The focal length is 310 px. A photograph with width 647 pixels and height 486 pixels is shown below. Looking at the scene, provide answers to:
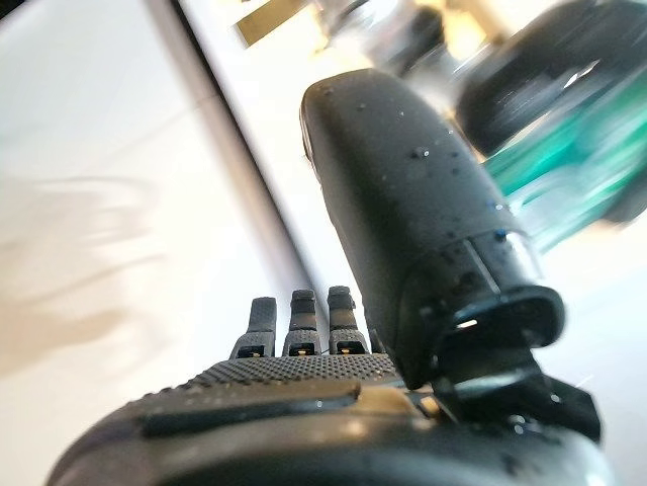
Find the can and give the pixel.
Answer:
(566,173)

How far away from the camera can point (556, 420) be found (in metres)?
0.049

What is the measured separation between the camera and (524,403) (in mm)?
50
